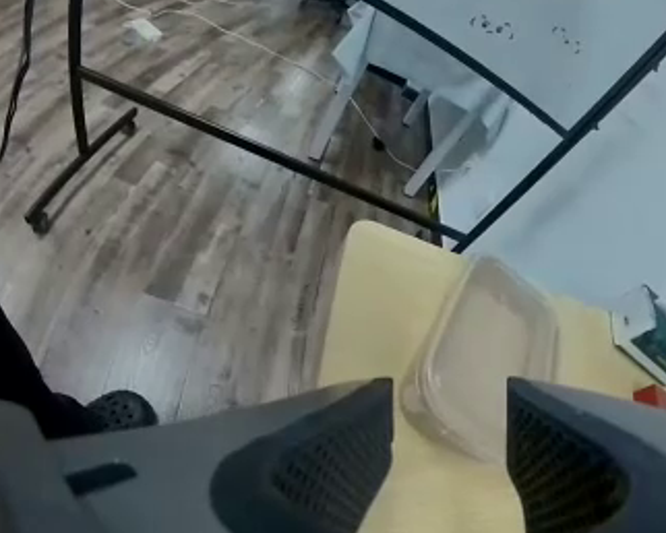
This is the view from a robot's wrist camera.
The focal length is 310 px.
Prompt: How far from the camera would you say the spot at column 315, row 335 is?
Response: 101.0cm.

Prompt: Which of these two is further from the camera: the spot at column 404, row 412, the spot at column 505, row 234?
Response: The spot at column 505, row 234.

Prompt: depth from camera for the spot at column 590, row 469
Response: 5.1cm.

